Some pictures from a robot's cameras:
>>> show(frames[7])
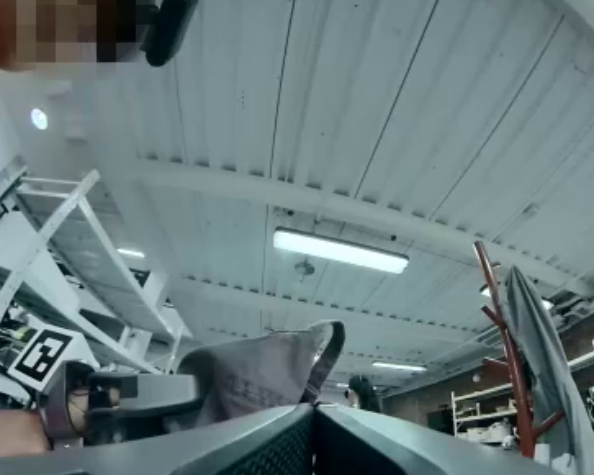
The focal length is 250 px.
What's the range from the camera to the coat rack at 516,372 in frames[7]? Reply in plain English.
Approximately 0.41 m.

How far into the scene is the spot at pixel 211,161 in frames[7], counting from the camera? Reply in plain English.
Maybe 2.01 m.

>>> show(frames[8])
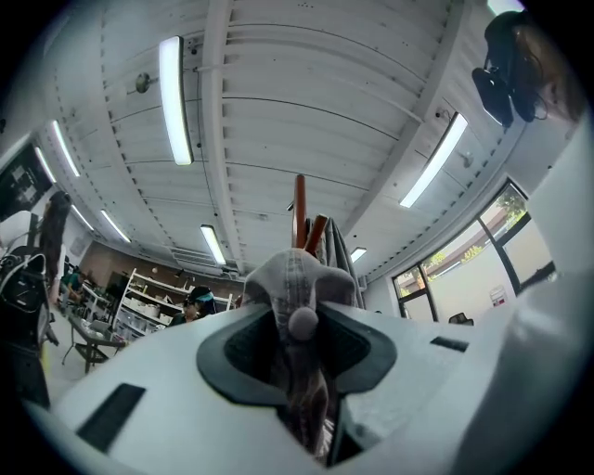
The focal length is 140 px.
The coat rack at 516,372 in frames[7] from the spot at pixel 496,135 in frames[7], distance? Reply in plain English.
Estimated: 1.68 m.

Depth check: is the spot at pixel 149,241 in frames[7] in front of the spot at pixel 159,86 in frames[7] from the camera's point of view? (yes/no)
No

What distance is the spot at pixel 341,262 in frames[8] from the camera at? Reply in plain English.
0.27 m, roughly.

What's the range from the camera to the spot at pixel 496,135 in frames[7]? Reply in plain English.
Its depth is about 1.39 m.

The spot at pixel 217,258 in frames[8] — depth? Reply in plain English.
2.56 m, roughly.

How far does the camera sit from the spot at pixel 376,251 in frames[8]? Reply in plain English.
Looks like 2.98 m.

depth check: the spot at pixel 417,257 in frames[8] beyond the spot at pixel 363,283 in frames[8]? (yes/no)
No

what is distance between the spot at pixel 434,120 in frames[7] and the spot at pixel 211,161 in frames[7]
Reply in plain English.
About 1.70 m.

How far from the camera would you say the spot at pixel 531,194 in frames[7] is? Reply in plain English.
It's about 1.60 m away.

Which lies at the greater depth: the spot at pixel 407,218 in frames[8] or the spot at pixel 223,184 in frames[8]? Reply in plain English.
The spot at pixel 407,218 in frames[8] is more distant.

